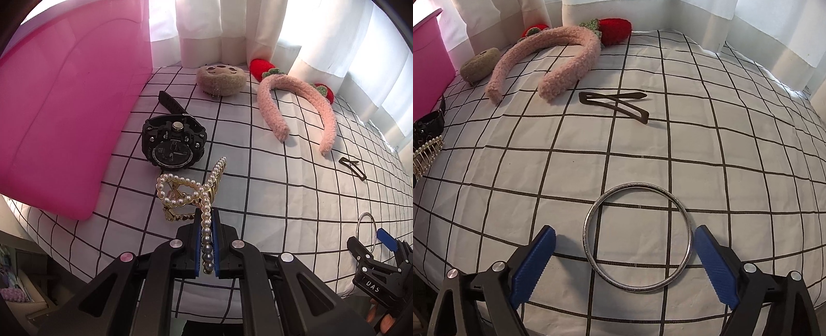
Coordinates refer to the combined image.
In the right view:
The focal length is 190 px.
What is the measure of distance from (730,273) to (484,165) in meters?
0.198

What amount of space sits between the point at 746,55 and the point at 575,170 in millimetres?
365

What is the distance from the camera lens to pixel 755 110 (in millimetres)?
170

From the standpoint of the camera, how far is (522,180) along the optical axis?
0.134 m

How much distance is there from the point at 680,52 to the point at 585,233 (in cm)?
26.4

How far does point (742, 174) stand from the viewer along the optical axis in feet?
0.436

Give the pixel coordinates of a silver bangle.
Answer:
(637, 237)

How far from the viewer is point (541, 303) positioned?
9.1cm

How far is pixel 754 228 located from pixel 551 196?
0.522 feet

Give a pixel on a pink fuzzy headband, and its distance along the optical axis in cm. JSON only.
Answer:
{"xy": [583, 59], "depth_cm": 17.4}

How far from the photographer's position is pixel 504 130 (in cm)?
15.7

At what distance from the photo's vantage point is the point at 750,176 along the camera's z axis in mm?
132

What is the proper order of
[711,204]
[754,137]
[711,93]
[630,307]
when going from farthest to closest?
[711,93] > [754,137] > [711,204] > [630,307]

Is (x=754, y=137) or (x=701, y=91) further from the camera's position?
(x=701, y=91)

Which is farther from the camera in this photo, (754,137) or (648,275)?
(754,137)

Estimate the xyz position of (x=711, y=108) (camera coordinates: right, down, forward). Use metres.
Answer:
(0.093, -0.063, 0.167)

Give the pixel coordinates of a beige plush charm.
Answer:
[478, 64]

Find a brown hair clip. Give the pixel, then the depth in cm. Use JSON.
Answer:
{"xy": [616, 104], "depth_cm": 16.8}

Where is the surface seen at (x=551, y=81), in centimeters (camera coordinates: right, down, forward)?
(-6.7, -8.5, 16.0)

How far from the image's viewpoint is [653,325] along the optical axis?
0.278 ft

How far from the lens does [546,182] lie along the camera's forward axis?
0.435 feet
